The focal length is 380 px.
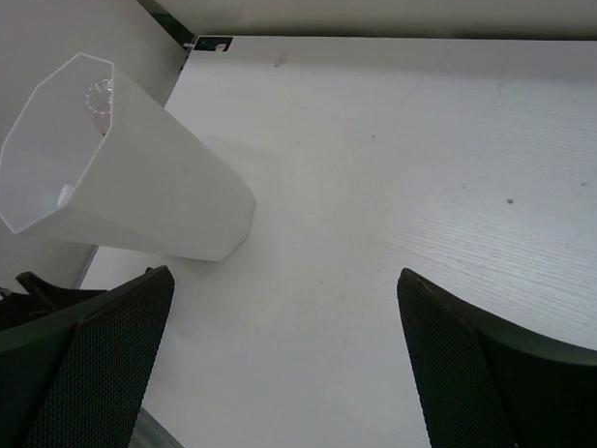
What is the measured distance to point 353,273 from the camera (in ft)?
1.663

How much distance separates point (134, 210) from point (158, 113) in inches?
4.59

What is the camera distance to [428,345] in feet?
0.370

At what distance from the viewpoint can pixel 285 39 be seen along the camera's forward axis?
70.9 cm

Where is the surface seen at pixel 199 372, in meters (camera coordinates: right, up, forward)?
(-0.152, -0.229, 0.579)

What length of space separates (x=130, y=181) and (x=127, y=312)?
0.329 m

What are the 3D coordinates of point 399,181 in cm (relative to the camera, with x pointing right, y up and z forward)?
(13.7, 5.8, 51.5)

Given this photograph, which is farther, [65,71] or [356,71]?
[356,71]

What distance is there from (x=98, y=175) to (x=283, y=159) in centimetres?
31.2

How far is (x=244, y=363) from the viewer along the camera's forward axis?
0.546m

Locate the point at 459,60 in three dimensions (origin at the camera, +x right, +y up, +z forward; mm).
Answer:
(224, 228, 527)

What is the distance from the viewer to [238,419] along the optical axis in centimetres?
52.3

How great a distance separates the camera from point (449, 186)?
1.577ft

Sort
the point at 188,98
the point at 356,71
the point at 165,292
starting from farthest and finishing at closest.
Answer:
the point at 188,98, the point at 356,71, the point at 165,292

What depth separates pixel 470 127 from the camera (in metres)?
0.490

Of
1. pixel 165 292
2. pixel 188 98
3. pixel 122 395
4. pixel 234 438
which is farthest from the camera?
pixel 188 98

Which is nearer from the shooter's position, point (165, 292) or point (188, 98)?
point (165, 292)

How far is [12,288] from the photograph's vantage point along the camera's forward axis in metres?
0.760

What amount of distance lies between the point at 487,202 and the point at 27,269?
2.807 feet

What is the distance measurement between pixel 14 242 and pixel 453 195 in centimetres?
80.2

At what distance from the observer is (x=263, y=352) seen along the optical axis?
535 mm

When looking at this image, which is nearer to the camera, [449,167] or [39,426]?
[39,426]

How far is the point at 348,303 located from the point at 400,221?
12.7 centimetres
